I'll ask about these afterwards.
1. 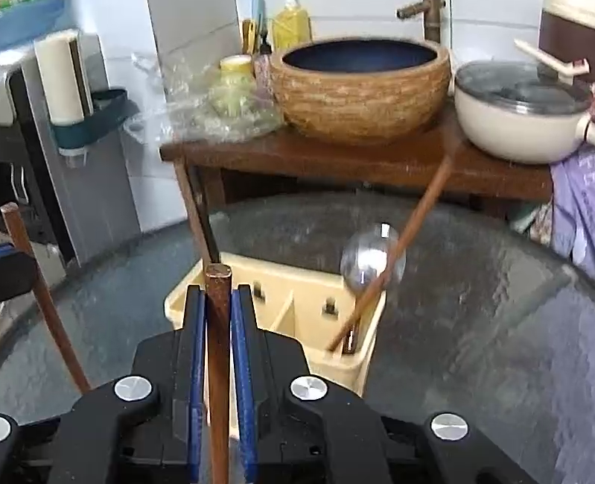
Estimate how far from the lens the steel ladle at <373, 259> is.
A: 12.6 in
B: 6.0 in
A: 12.6 in
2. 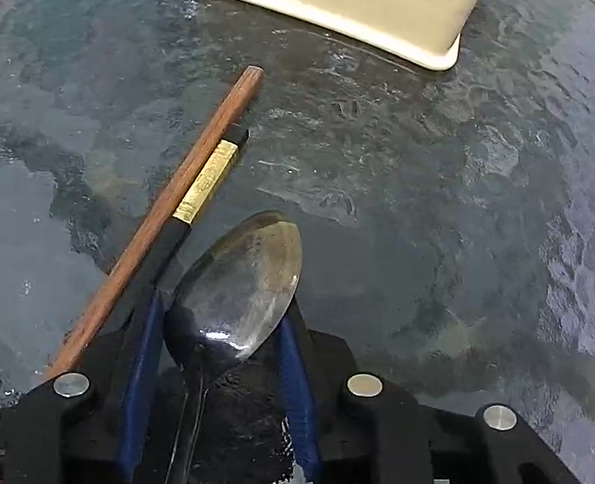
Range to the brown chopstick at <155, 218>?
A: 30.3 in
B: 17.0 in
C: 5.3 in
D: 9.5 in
C: 5.3 in
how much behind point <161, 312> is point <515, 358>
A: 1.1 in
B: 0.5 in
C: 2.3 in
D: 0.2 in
A: 1.1 in
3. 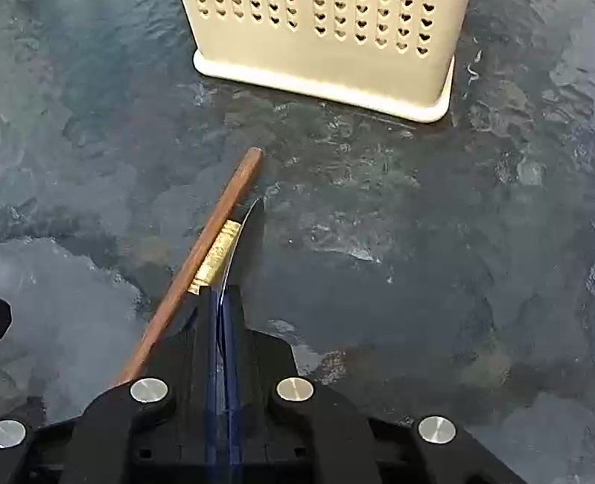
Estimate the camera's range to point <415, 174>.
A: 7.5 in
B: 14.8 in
A: 7.5 in
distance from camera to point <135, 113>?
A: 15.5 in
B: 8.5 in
B: 8.5 in
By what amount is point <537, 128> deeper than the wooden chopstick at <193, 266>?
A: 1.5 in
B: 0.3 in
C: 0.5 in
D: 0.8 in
A: 1.5 in
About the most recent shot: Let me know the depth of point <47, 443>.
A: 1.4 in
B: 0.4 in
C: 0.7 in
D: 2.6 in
D: 2.6 in
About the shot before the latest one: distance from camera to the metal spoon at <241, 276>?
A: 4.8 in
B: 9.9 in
A: 4.8 in
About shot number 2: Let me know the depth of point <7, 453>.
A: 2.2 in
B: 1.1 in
A: 2.2 in
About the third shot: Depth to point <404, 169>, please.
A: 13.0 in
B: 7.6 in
B: 7.6 in
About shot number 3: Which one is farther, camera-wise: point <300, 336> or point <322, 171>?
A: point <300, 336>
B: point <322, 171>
B: point <322, 171>
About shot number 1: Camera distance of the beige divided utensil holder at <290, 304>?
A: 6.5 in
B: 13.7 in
B: 13.7 in
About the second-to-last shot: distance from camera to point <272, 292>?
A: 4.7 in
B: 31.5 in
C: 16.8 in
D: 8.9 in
A: 4.7 in
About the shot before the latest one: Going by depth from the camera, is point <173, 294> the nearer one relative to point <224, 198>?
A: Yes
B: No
A: Yes
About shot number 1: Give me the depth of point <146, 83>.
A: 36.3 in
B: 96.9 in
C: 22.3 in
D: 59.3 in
A: 36.3 in
